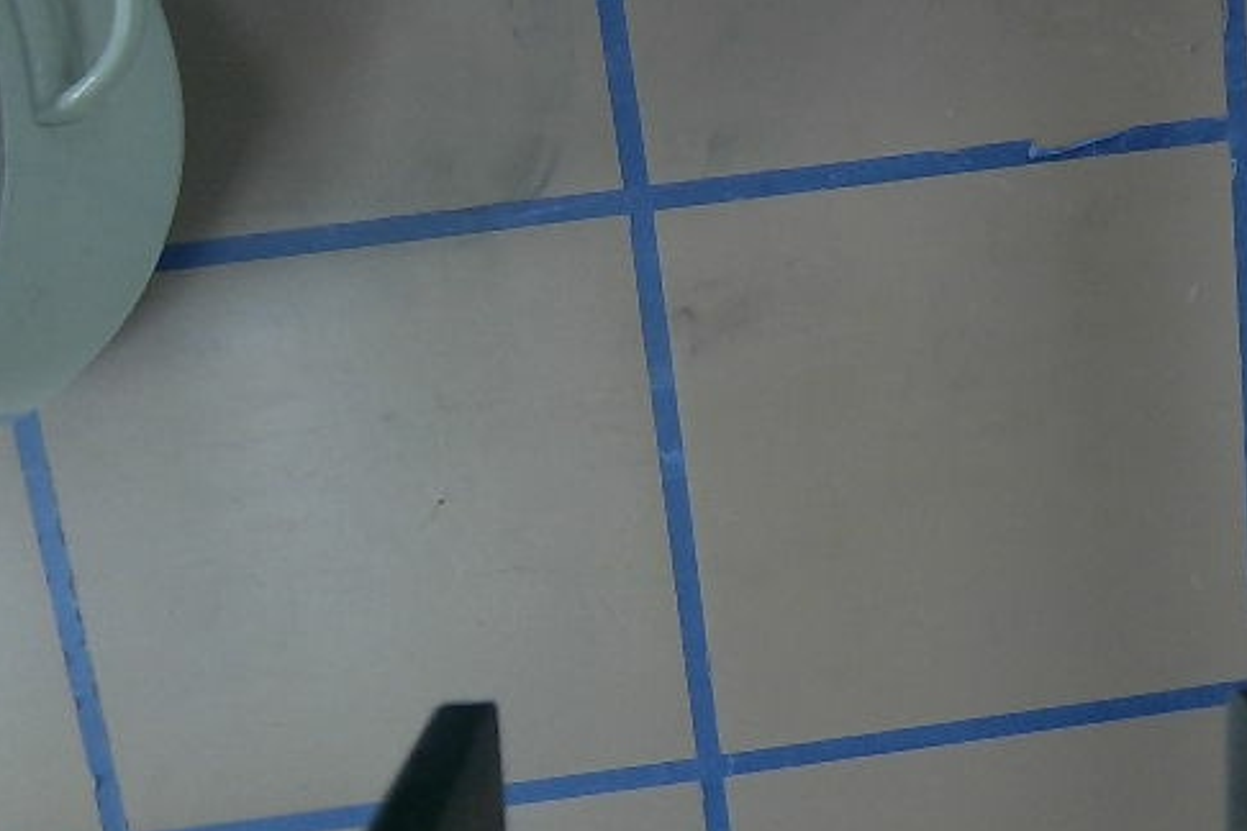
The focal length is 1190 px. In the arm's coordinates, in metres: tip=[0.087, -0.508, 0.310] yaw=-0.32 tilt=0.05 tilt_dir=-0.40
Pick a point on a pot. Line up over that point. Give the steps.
Pot: pixel (60, 109)
Where the gripper would land: (758, 355)
Error right in the image ≈ -0.193 m
Error up in the image ≈ 0.094 m
Image right, in the arm's axes = (cos(yaw), sin(yaw)) = (cos(-0.32), sin(-0.32)) = (0.949, -0.315)
Image up, in the arm's axes = (-sin(yaw), cos(yaw)) = (0.315, 0.949)
Move = error right × image right + error up × image up = -0.193 × (0.949, -0.315) + 0.094 × (0.315, 0.949) = (-0.154, 0.150) m
New position = tip + move = (0.087, -0.508) + (-0.154, 0.150) = (-0.067, -0.358) m
Distance to move = √((-0.154)² + 0.150²) = 0.215 m
Lined up before the move (within 0.02 m)? 0.215 ≥ 0.02, so no
